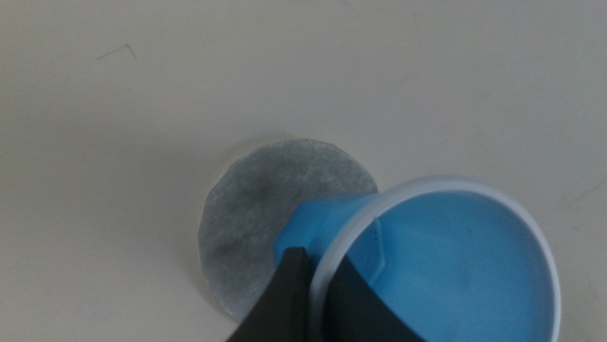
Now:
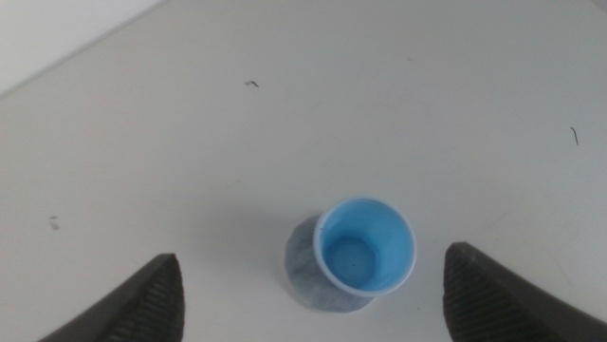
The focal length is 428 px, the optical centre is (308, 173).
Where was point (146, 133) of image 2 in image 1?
out of view
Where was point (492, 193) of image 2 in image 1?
[574, 130]
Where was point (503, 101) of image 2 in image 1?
out of view
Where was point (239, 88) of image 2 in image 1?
out of view
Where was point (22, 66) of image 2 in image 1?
out of view
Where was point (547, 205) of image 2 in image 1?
out of view
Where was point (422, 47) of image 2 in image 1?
out of view
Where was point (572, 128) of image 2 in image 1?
out of view
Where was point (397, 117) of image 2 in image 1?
out of view
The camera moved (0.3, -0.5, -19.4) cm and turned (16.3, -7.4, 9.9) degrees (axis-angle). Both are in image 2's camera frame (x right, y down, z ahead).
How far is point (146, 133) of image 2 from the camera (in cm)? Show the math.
Match in image 1: out of view, so can't triangulate
Depth by eye ≈ 43.6 cm
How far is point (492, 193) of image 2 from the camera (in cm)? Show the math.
Match in image 1: (574, 130)
Lens distortion: small
Corrected for the turn = (574, 130) rotated by (-16.3, 7.4, -9.9) degrees = (655, 199)
Parallax in x = 655 - 492 = 163 px
Pixels from centre = 655 - 308 = 347 px
Depth = (focal length × move right - pixels from centre × move ahead) / parallax = (428 × 0.3 - 347 × (-19.4)) / 163 = (128.4 - (-6731.8)) / 163 = 6860.2 / 163 = 42.1 cm
